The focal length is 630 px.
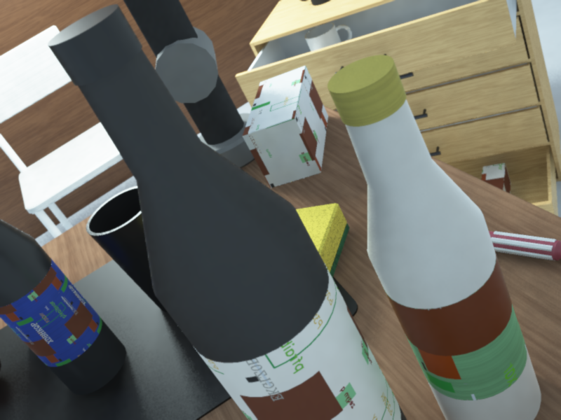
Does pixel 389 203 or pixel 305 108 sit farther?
pixel 305 108

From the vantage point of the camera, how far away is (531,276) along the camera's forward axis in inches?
17.57

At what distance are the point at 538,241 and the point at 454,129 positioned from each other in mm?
1353

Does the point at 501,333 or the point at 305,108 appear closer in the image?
the point at 501,333

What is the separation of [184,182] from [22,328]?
12.82 inches

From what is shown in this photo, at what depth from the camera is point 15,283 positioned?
1.597ft

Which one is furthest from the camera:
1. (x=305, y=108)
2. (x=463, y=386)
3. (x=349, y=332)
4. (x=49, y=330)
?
(x=305, y=108)

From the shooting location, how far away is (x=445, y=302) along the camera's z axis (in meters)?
0.301

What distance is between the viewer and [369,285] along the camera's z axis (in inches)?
20.11

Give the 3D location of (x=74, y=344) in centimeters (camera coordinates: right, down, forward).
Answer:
(-17.3, 11.3, 52.6)

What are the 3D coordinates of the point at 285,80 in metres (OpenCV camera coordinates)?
(0.006, -0.153, 0.737)

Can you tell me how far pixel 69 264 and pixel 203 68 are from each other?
0.955 ft

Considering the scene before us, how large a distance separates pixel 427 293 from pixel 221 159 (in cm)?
11.8

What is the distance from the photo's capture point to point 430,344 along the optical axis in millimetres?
325

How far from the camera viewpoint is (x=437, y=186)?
11.23 inches

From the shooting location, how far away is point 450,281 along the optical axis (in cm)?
29.4

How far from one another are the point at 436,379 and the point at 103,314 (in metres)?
0.400

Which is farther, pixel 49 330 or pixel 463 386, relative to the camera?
pixel 49 330

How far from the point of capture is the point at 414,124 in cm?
27.5

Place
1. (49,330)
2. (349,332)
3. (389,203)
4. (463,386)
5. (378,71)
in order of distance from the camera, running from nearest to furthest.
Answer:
(378,71), (389,203), (349,332), (463,386), (49,330)

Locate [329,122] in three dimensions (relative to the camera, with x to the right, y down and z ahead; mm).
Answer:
(60, -107, 769)

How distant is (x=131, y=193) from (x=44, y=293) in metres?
0.126

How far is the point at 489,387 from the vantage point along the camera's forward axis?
1.102 feet
